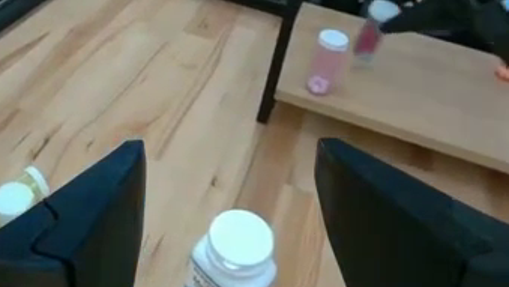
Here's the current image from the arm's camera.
Turning the picture a quarter turn clockwise, is the pink vial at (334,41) then below or above the small white-capped bottle at (233,268)?
Answer: below
After the pink vial and the small white-capped bottle at (233,268) trade places, the small white-capped bottle at (233,268) ends up on which side of where it started in the image, left or right?
Answer: right
In image coordinates where y increases downward, which object has the bigger y value: the small white-capped bottle at (233,268) or the pink vial?
Answer: the small white-capped bottle
Moving at the same steady speed straight from the camera, which could the gripper reach first, the pink vial or the small white-capped bottle at (233,268)?
Answer: the small white-capped bottle
